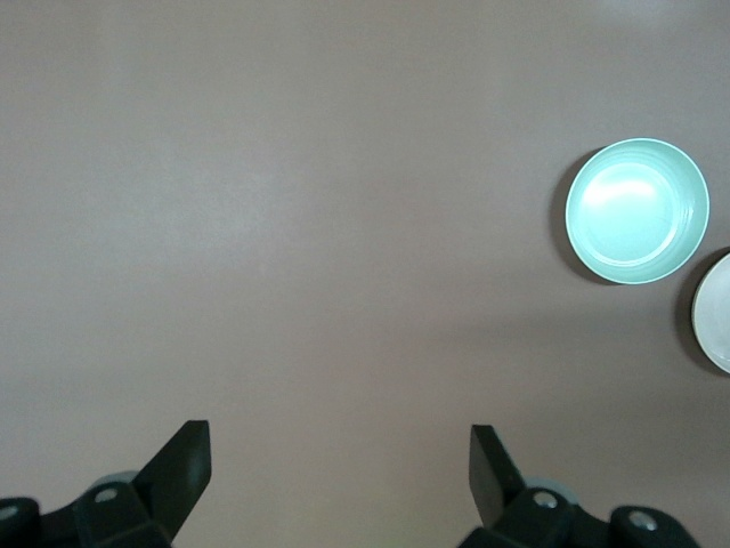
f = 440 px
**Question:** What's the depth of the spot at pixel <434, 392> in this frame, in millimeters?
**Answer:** That's 655 millimeters.

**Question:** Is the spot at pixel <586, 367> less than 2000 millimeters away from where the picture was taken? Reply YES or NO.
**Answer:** YES

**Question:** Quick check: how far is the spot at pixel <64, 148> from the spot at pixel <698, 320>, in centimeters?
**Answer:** Estimated: 93.7 centimeters.

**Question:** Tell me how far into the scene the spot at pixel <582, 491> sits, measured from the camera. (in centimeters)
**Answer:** I'd say 67.1 centimeters.

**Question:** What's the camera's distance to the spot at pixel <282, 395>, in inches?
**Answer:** Around 25.8 inches.

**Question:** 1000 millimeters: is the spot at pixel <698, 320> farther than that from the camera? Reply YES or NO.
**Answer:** NO

